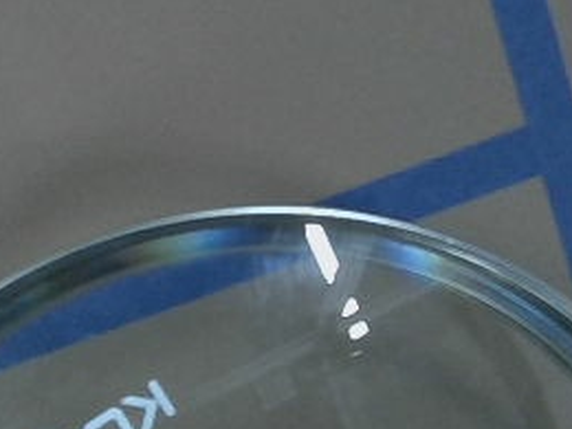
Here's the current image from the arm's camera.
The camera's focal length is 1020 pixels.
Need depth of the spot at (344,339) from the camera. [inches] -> 7.7 in
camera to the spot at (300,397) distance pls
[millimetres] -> 194 mm
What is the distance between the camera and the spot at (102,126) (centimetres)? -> 19.0 cm
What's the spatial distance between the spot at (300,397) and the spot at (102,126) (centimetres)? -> 6.3 cm
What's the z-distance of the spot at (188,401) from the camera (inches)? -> 7.6 in
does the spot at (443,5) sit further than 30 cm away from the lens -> no
